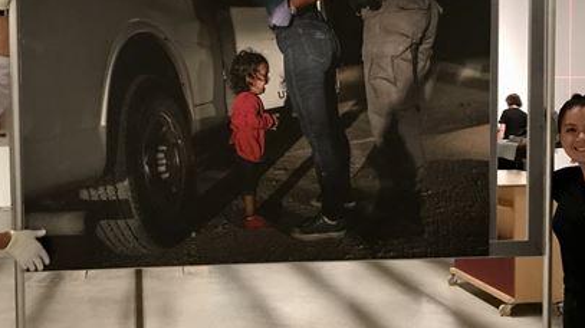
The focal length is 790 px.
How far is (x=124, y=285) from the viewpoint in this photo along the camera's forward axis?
739cm

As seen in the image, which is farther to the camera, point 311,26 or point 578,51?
point 578,51

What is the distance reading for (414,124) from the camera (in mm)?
3098

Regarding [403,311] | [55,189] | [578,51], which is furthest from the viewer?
[578,51]

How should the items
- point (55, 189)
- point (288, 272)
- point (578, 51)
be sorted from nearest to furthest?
point (55, 189)
point (288, 272)
point (578, 51)

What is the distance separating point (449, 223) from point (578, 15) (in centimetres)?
1126

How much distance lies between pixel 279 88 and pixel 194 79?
0.32 metres

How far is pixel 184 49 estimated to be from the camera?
2.83 m

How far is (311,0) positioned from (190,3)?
44 centimetres

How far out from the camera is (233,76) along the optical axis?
2.89 m

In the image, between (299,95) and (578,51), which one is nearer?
(299,95)

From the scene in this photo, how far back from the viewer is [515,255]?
3.26 m

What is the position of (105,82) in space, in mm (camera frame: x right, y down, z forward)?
(-661, -287, 2768)

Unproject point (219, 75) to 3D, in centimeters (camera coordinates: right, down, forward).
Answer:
(-27, -32, 288)

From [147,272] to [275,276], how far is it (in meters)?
1.32

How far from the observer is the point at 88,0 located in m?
2.71

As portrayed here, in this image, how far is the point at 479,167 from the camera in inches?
126

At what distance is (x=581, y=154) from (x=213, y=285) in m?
5.02

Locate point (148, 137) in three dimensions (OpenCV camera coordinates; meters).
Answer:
(-0.52, -0.10, 2.85)

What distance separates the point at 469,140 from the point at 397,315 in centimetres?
343

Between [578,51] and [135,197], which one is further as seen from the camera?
[578,51]

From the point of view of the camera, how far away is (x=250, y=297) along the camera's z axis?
698 centimetres

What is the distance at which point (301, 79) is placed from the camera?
2.94m
